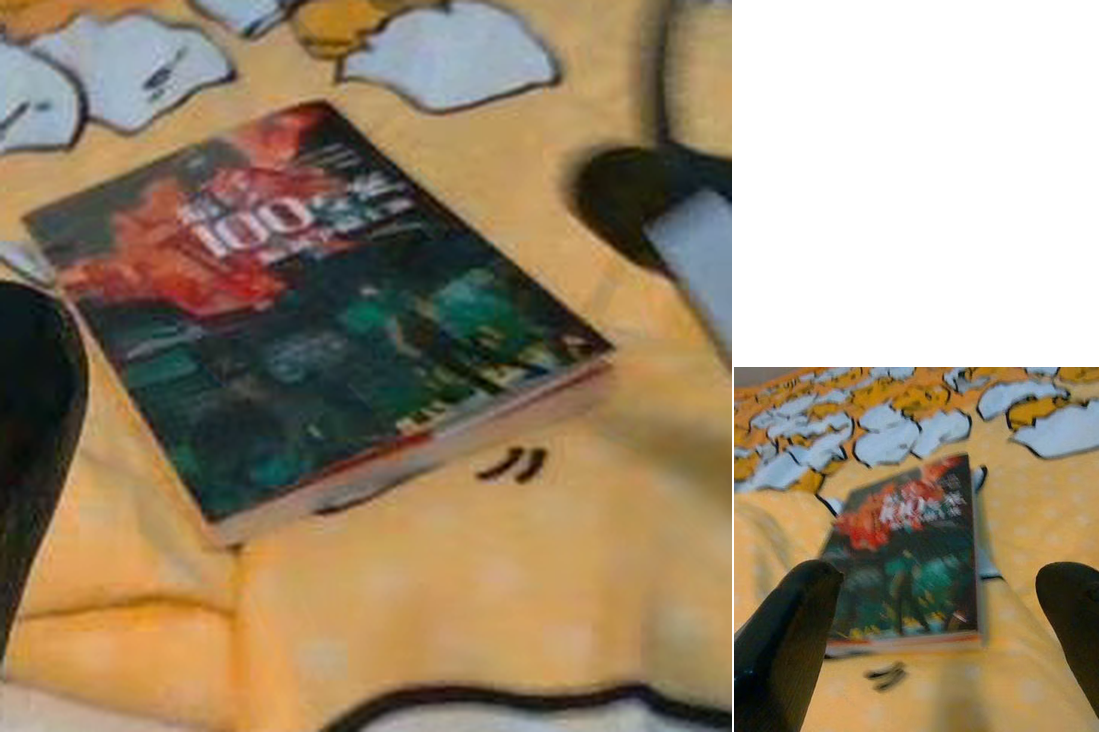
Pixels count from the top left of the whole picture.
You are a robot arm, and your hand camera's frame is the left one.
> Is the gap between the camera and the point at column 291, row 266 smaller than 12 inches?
no
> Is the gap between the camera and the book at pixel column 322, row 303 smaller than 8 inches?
no
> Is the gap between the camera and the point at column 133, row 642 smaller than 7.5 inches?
no
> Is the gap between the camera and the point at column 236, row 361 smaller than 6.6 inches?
no
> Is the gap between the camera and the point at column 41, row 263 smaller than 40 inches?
yes
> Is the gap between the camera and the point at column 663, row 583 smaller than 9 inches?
no
